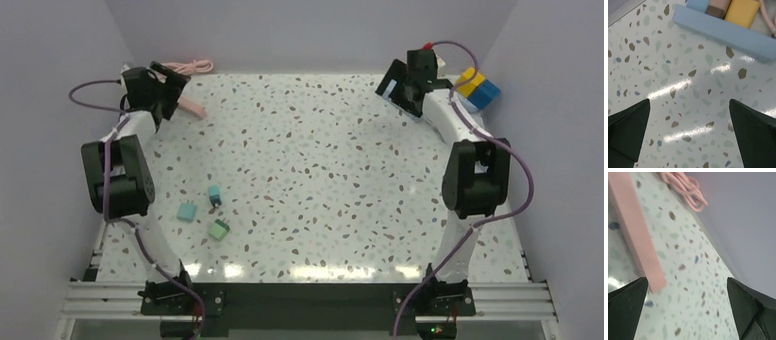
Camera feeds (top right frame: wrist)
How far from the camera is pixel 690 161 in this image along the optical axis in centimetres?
29.6

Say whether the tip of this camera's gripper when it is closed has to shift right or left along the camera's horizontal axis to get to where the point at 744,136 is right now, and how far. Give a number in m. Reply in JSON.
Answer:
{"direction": "right", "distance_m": 0.045}

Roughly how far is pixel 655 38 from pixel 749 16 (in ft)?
0.593

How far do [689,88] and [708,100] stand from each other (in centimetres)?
4.7

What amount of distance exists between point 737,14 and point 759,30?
0.050m

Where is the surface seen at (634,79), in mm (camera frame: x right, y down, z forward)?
(-132, -11, 314)

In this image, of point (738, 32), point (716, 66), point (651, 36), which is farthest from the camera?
point (651, 36)

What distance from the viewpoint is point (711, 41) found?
252mm

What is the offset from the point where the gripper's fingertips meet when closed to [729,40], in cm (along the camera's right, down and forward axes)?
(5.8, -8.3, 5.2)

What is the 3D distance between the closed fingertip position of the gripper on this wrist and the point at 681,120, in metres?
0.154

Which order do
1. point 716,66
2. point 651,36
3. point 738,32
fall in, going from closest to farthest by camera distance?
point 738,32 → point 716,66 → point 651,36

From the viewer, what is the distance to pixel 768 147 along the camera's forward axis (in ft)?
0.251

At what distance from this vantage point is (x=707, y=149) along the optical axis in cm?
28.1

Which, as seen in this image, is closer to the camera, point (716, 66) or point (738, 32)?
point (738, 32)

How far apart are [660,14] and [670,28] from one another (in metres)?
0.036

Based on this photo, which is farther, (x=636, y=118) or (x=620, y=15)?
(x=620, y=15)

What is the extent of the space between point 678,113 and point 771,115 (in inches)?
6.80

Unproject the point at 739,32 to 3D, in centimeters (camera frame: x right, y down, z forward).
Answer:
(6.7, -7.3, 19.6)

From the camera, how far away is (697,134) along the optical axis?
0.283 metres

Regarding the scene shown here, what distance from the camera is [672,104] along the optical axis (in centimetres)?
29.2

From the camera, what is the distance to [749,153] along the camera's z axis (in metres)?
0.099

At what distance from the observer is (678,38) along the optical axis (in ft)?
0.887

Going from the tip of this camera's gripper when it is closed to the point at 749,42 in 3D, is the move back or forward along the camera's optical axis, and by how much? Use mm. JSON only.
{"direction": "forward", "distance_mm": 45}

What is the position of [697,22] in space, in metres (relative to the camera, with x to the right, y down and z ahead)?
(0.009, -0.093, 0.211)

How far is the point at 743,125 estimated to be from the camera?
110 millimetres

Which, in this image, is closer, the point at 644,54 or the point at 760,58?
the point at 760,58

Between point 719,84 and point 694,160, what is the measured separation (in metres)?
0.174
